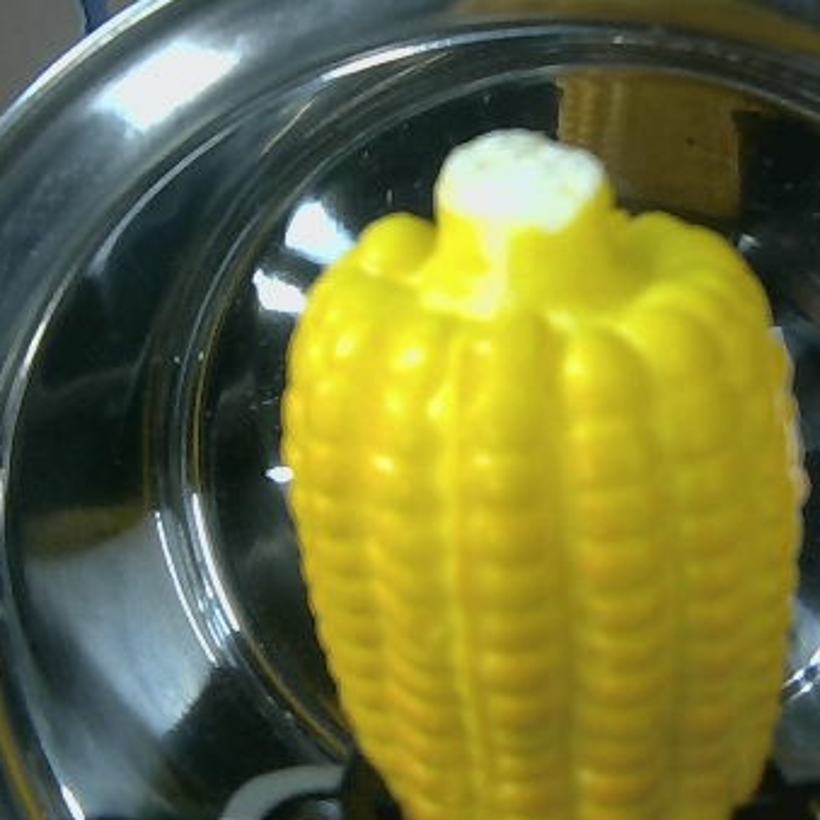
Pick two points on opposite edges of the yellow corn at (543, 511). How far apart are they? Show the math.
Actual size ≈ 5.0 cm
Endpoints: (293, 511), (797, 511)
Apparent size = 797 - 293 = 504 px
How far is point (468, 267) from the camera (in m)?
0.10
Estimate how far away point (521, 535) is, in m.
0.10
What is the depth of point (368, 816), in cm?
11.4
